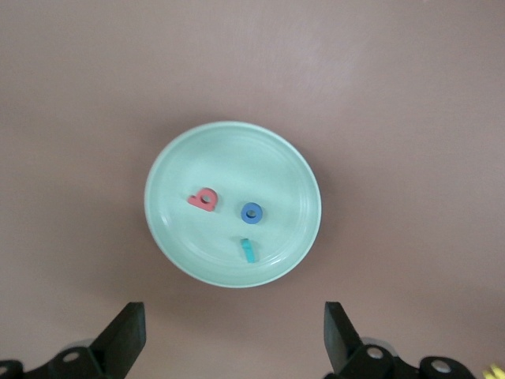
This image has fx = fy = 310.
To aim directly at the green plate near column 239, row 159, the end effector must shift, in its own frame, up.
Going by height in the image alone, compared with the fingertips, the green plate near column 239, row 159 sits higher.
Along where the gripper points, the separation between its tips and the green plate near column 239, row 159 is 7.5 in.
